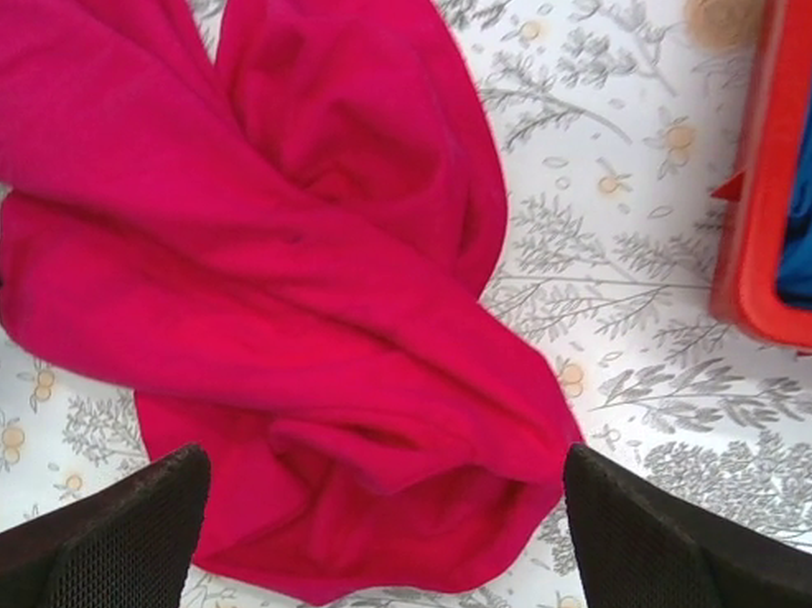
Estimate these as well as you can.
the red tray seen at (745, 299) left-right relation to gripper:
right
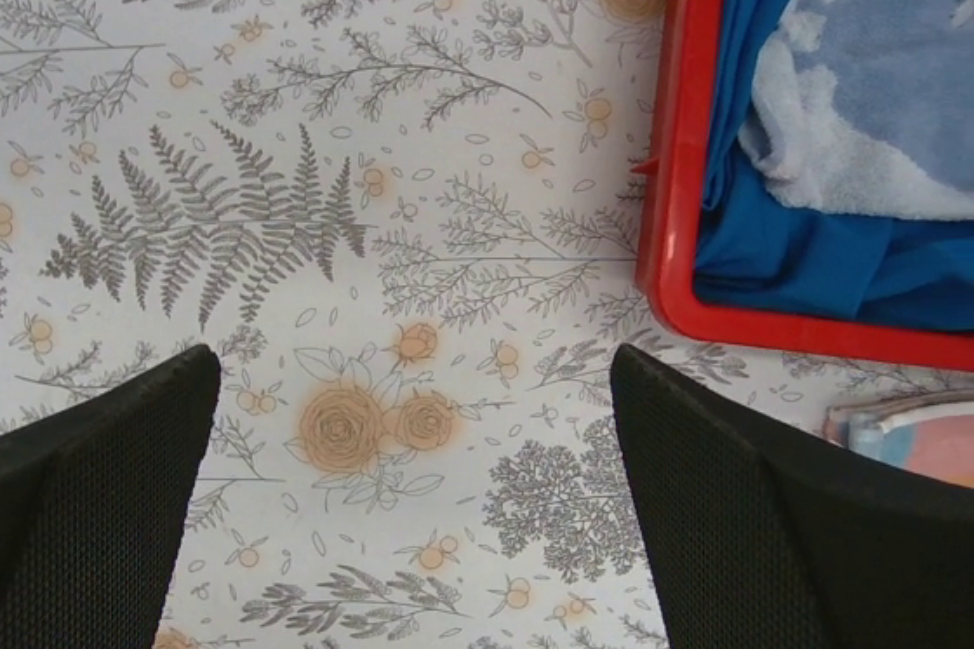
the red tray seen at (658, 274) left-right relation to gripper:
right
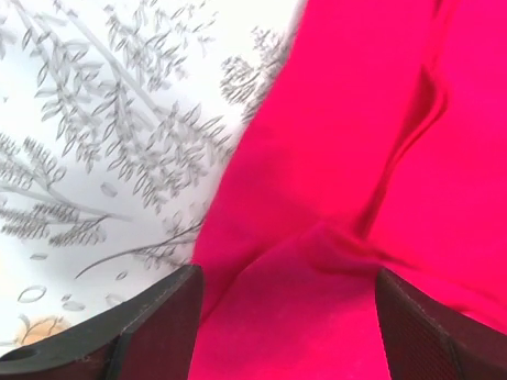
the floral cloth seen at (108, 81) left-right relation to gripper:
left
